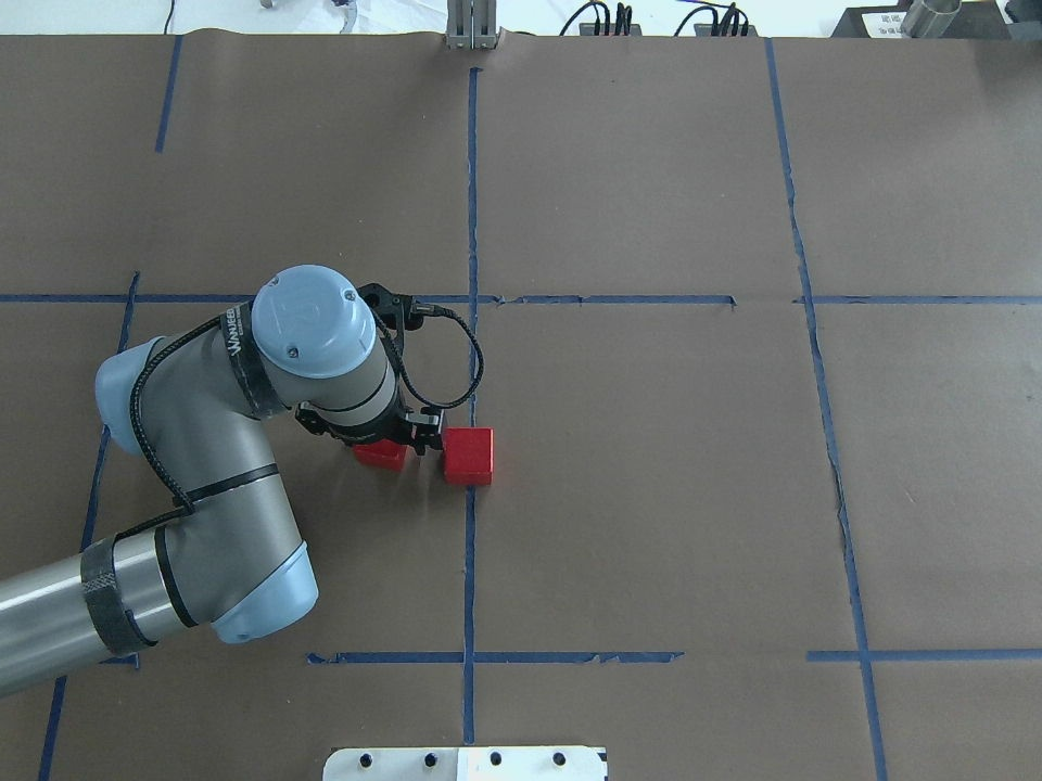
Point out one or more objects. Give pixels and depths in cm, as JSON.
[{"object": "metal cup", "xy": [925, 18], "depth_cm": 107.5}, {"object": "aluminium profile post", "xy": [471, 25], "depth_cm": 99.2}]
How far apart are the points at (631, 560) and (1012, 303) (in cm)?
56.0
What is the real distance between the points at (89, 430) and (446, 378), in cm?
39.4
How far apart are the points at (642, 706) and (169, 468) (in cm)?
49.8
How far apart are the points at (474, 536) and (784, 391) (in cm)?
38.5
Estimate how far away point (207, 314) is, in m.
0.890
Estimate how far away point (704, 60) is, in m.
1.027
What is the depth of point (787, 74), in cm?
102.2
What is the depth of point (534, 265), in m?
0.911
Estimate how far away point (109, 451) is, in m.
0.825
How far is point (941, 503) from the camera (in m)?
0.818
